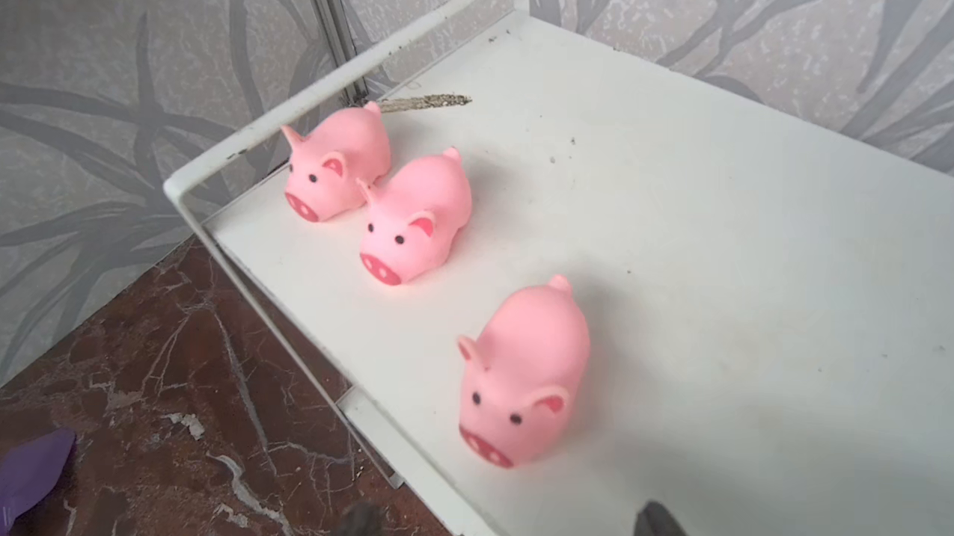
**Suppose a pointer is wrongly resting on the pink pig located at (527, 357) instead of the pink figurine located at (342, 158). To fix it, should it slide right or left in the picture?**
left

**Swiping the pink figurine toward the gripper: left or right, from the camera's view?**
right

